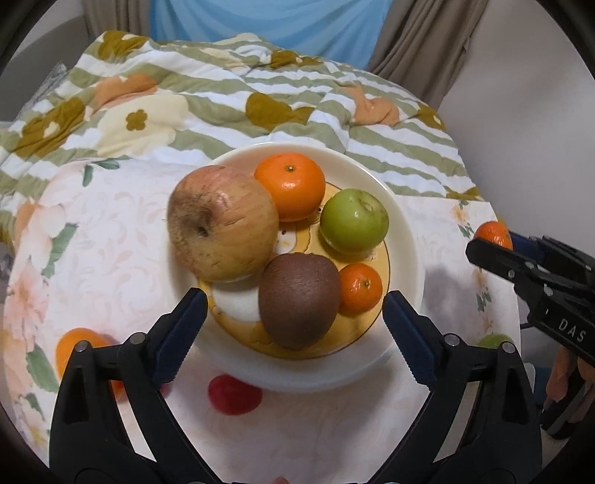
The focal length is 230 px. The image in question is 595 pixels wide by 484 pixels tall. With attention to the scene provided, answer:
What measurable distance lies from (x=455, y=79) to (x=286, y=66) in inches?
34.83

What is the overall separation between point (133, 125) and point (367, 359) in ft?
2.137

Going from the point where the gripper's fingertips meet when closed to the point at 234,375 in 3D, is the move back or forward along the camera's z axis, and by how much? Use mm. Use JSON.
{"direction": "back", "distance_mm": 26}

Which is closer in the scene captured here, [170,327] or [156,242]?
[170,327]

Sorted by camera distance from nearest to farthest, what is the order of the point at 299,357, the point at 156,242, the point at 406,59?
the point at 299,357 < the point at 156,242 < the point at 406,59

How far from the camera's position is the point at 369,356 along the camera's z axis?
0.423 ft

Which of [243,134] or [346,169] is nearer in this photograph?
[346,169]

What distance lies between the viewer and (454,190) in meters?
0.568

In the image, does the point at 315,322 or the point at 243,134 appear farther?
the point at 243,134

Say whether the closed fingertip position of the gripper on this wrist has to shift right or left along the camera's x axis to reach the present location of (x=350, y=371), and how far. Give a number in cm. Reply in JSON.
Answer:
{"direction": "right", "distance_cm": 3.4}

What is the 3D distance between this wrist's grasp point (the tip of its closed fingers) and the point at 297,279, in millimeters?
6

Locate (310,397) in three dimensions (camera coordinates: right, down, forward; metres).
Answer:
(0.010, 0.123, 0.132)

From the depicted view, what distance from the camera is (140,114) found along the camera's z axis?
0.435 m

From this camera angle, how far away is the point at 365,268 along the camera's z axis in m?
0.151

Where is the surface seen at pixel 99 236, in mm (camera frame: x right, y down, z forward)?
(-182, 9, 153)

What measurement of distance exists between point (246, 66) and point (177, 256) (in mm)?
838

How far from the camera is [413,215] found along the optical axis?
0.805ft

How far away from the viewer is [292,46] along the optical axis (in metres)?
0.990

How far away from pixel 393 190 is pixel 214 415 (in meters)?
0.472

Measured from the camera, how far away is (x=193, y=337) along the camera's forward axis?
0.089 metres

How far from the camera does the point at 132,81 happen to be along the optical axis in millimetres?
466

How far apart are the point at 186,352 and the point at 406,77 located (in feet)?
4.697

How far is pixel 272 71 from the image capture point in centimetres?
72.4

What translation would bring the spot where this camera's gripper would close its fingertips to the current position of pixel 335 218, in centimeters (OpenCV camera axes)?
(2.8, -4.1, 2.6)

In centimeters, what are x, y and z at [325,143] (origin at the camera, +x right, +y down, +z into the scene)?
(6.1, -17.4, 44.9)

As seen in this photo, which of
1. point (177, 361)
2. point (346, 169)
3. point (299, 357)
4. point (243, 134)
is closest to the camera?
point (177, 361)
